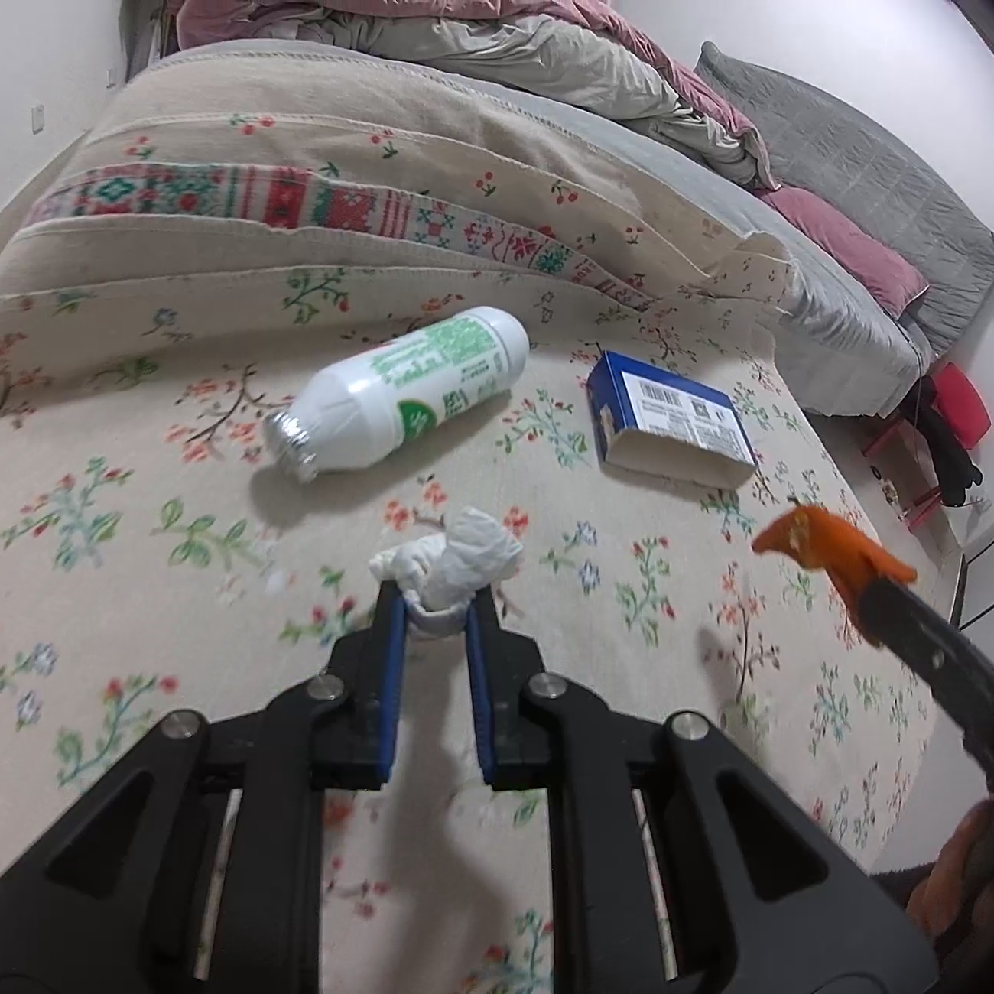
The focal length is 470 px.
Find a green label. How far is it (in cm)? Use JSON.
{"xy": [412, 387], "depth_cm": 15.9}
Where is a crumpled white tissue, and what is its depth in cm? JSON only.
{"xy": [454, 563], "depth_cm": 10.9}
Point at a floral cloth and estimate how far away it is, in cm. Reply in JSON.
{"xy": [110, 475], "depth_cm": 14.4}
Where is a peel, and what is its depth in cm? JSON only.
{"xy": [829, 547], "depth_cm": 11.8}
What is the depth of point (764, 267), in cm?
28.2
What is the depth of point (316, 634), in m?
0.135
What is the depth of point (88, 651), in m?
0.109
